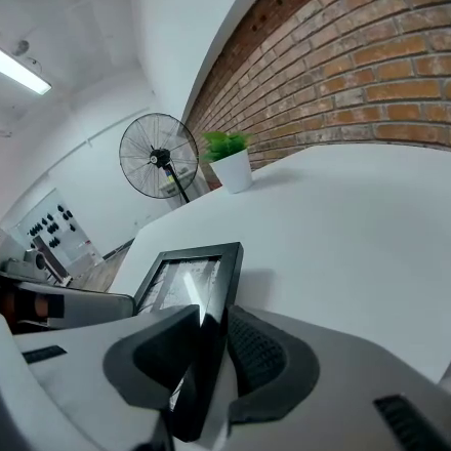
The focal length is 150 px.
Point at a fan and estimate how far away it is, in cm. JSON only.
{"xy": [154, 174], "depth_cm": 138.6}
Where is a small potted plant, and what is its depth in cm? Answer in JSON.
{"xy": [227, 154], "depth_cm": 36.3}
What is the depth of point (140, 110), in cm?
221.3
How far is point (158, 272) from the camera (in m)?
0.160
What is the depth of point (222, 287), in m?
0.119
